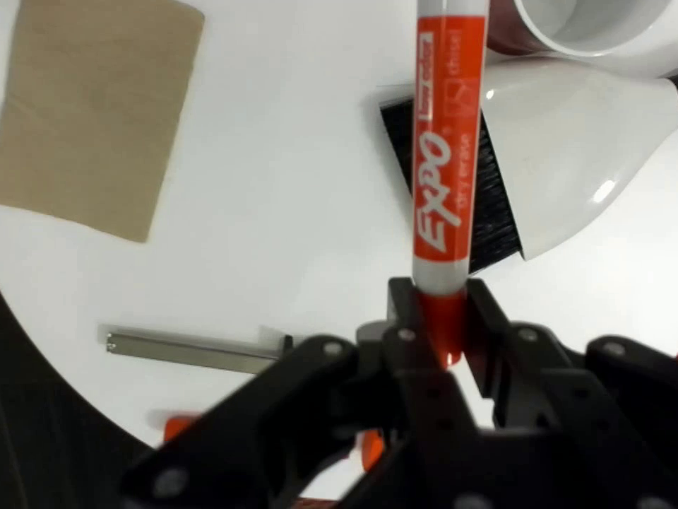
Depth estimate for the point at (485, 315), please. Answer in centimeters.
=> 14.2 cm
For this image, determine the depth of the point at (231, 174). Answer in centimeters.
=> 36.8 cm
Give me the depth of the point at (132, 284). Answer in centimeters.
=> 39.3 cm
